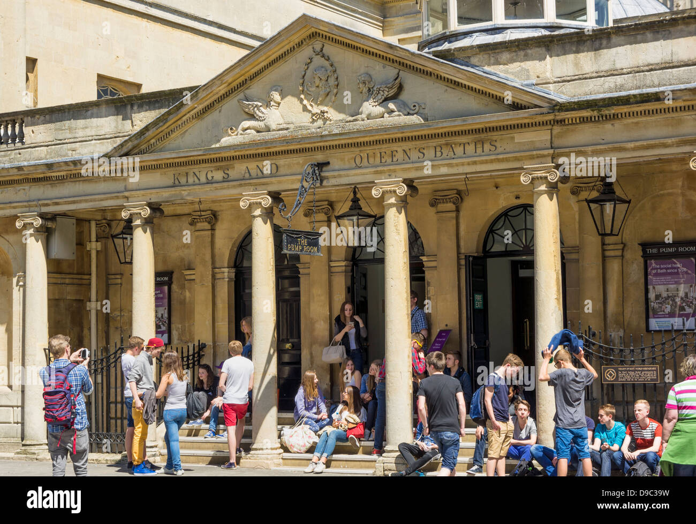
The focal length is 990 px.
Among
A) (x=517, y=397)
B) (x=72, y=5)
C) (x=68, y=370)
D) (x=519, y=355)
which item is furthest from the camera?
(x=72, y=5)

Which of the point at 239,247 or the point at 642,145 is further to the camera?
the point at 239,247

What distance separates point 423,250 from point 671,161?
4395 millimetres

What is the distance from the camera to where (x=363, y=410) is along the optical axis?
15055mm

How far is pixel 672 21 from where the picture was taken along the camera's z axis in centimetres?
1276

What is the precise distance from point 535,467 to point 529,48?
18.6 feet

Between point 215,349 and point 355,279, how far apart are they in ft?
9.74

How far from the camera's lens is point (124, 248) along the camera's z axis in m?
19.1

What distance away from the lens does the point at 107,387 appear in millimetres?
16844

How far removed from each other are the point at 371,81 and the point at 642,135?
12.8ft

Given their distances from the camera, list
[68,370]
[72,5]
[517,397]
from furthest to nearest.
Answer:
[72,5], [517,397], [68,370]

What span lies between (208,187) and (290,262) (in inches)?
119

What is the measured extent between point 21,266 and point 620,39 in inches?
448

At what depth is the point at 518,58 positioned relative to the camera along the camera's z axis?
13.8 m

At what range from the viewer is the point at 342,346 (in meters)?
16.1

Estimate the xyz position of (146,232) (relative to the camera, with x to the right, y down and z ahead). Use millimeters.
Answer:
(-3268, -486, 16062)

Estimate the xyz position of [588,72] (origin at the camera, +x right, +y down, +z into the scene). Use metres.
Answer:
(3.22, -2.55, 13.30)

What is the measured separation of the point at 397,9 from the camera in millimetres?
28812

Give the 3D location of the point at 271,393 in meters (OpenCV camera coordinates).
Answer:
(-1.15, 1.98, 14.98)

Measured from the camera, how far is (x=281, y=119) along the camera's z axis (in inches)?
592

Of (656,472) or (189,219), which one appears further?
(189,219)

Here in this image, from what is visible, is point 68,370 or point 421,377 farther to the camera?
point 421,377

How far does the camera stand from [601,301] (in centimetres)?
1511
